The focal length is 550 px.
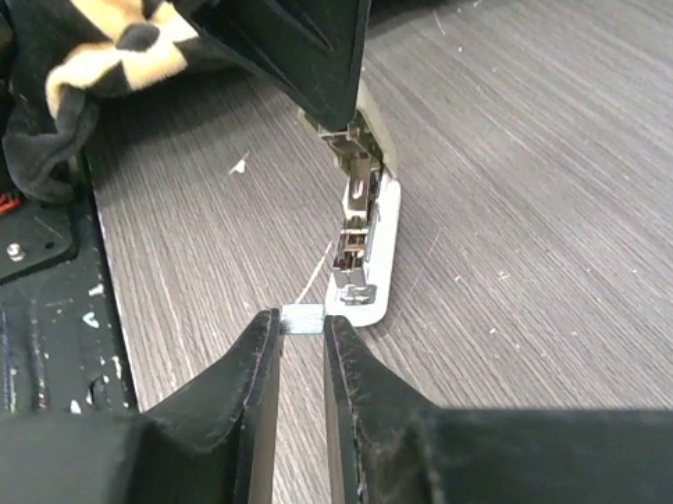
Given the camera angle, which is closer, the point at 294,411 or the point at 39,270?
the point at 294,411

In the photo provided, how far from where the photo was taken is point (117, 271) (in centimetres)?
32.4

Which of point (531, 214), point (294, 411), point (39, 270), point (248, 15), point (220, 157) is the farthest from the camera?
point (220, 157)

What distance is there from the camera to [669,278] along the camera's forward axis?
10.63 inches

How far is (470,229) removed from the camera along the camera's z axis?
30.6cm

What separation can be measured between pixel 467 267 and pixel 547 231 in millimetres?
48

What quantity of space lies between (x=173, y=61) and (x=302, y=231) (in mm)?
130

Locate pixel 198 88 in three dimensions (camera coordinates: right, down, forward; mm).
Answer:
(-110, -131, 432)

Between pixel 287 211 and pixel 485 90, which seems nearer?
pixel 287 211

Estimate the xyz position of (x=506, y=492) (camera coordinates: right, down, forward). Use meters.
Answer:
(0.010, 0.014, 0.032)

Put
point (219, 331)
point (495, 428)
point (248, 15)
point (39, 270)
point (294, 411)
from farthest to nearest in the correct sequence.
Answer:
point (39, 270) → point (219, 331) → point (294, 411) → point (248, 15) → point (495, 428)

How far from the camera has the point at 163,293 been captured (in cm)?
30.8

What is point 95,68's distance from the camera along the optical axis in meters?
0.318

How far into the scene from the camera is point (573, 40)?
399 millimetres

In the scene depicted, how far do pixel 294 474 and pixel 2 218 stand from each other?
0.870ft

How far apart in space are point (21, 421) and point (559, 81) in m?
0.400

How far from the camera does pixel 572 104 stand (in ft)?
1.174

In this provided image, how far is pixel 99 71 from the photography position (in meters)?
0.317

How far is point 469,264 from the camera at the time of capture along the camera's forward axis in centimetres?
29.2

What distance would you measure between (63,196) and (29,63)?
8.3cm

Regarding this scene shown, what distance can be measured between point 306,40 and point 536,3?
12.72 inches

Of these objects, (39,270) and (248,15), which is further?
(39,270)

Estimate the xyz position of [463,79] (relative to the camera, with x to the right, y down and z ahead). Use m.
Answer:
(0.089, -0.121, 0.390)
